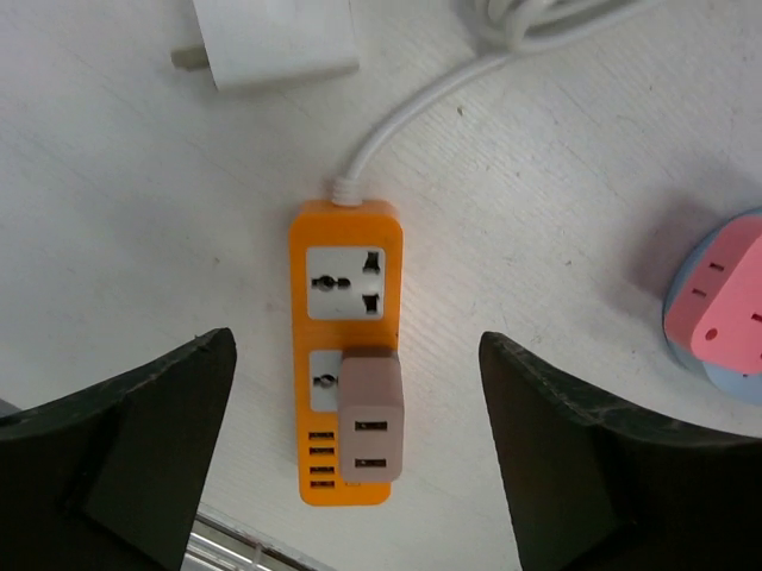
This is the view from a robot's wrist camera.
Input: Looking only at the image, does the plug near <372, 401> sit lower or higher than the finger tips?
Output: Lower
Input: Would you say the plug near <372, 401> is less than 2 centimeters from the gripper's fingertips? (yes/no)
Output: No
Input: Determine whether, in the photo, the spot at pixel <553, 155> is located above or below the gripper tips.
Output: Above
